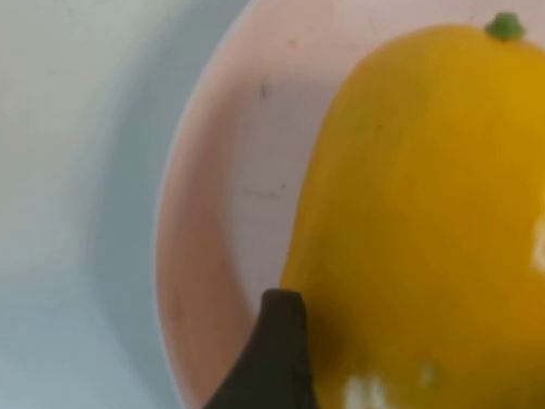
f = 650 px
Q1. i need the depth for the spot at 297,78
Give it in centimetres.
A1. 15.7 centimetres

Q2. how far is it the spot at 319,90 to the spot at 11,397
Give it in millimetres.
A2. 127 millimetres

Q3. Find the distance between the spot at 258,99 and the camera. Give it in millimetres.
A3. 158 millimetres

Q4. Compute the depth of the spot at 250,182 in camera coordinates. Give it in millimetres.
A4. 165 millimetres

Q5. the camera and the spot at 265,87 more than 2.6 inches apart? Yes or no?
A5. Yes

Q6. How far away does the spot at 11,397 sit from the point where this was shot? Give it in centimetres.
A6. 19.2 centimetres

